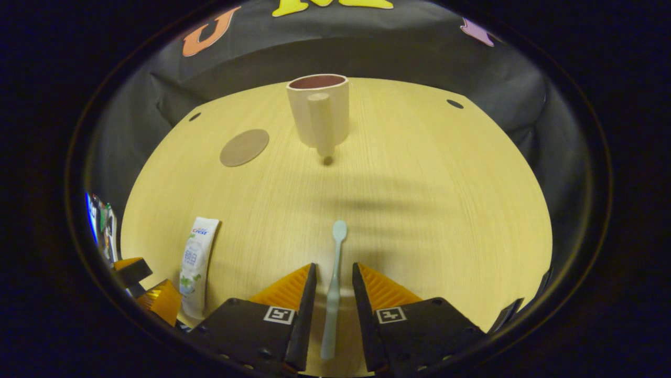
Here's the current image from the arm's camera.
Taking depth into account, the coaster @ (244, 147) and the cup @ (318, 109) are 16.9 cm apart.
Taking depth into account, the toothbrush @ (333, 294) and the table @ (445, 209) are 16.0 cm apart.
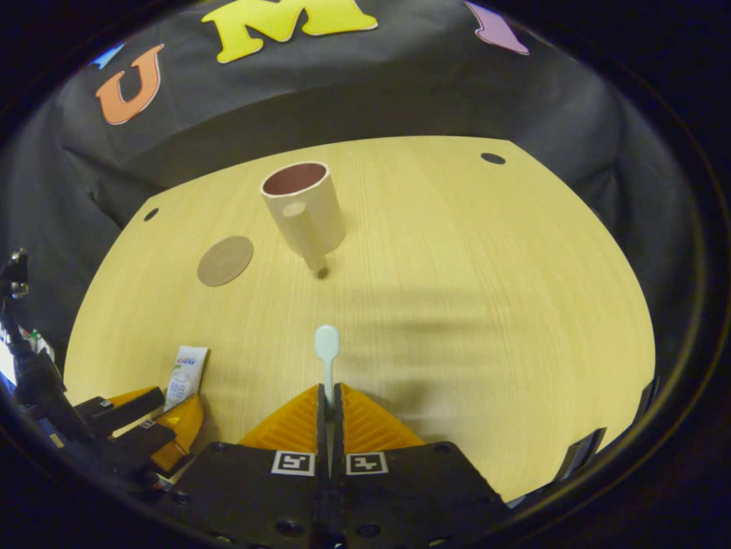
Taking depth into account, the surface at (239, 248) and the round brown coaster @ (225, 260) are 2.8 cm apart.
Taking depth into account, the beige cup @ (302, 206) and the surface at (385, 190) are 19.7 cm apart.
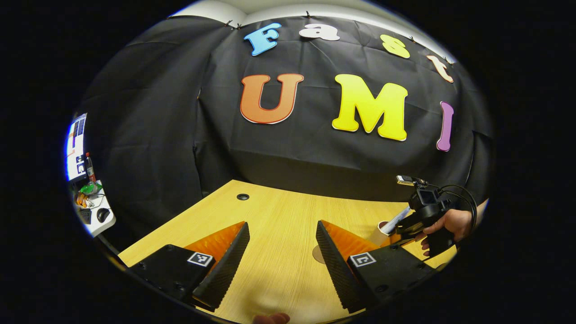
Taking depth into account, the surface at (205, 74) and the cup @ (380, 233) are 104.6 cm apart.
Taking depth into account, the surface at (227, 145) and the surface at (288, 132) are 29.6 cm apart.
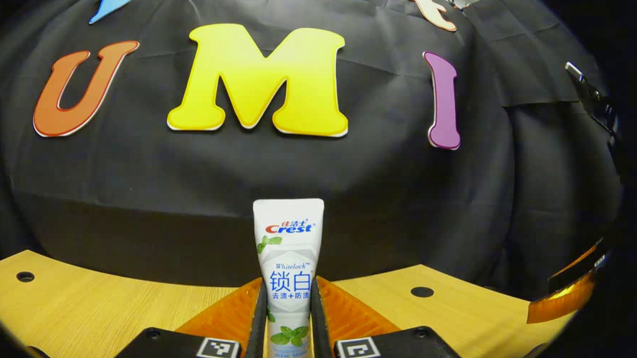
Taking depth into account, the surface at (120, 129) and the tube @ (288, 282) are 43.3 cm apart.
Taking depth into account, the surface at (246, 51) and the surface at (422, 192) are 55.7 cm apart.
